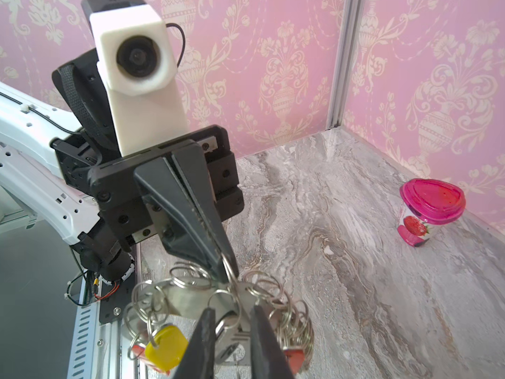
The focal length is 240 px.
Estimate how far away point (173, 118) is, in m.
0.168
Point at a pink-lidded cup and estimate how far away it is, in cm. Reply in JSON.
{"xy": [435, 202], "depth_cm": 42.1}
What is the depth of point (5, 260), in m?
0.584
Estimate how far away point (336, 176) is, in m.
0.657
